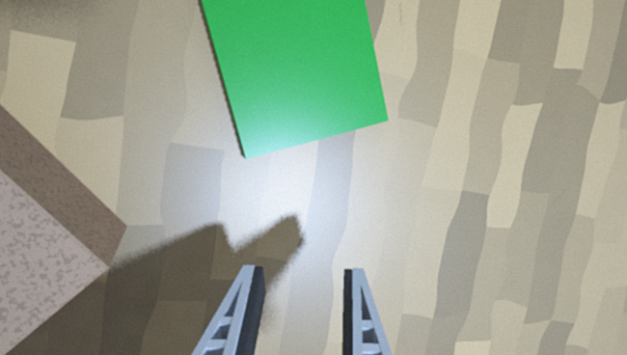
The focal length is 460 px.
From the camera, how far is the spot at <356, 114>?
a) 160 mm b) 61 mm c) 259 mm d) 99 mm
Answer: a)
Taking depth into account, what's the distance between the tile located at <295, 58> and the spot at <365, 83>?
a) 38 mm b) 26 mm
Answer: b)
Let me know the depth of the tile located at <295, 58>.
a) 152 mm b) 234 mm c) 361 mm d) 556 mm
Answer: a)
270 mm: is the spot at <365, 83> farther than that from the camera?
a) Yes b) No
Answer: b)
How much depth separates the spot at <0, 109> from the spot at <335, 322>?
a) 70 mm b) 42 mm c) 115 mm d) 190 mm
Answer: b)
